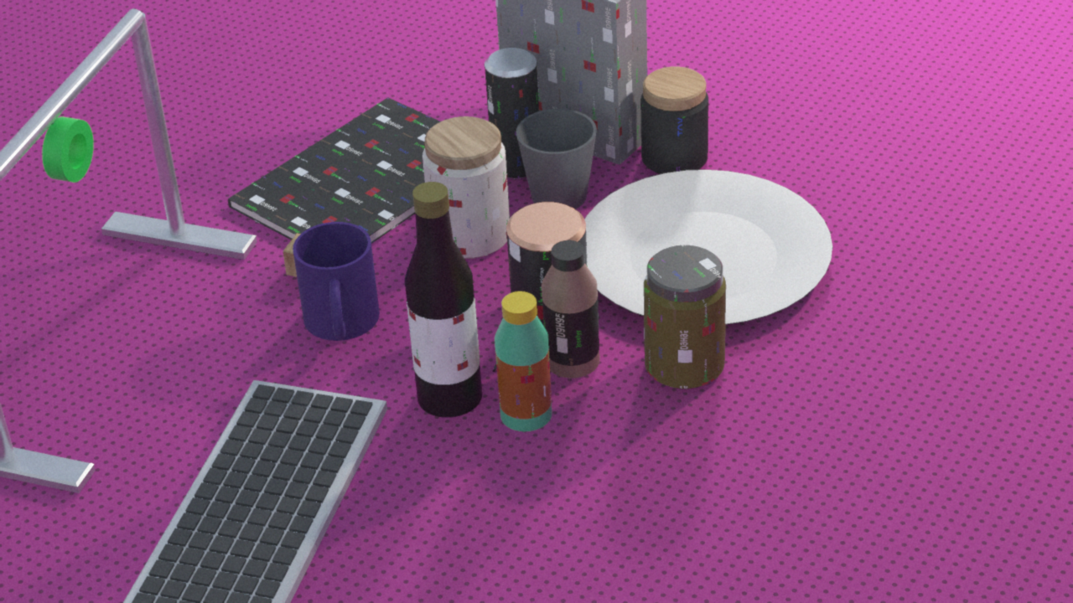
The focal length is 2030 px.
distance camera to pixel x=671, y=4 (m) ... 2.39
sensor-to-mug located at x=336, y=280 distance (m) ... 1.88
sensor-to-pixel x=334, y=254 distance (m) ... 1.96
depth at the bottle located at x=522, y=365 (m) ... 1.77
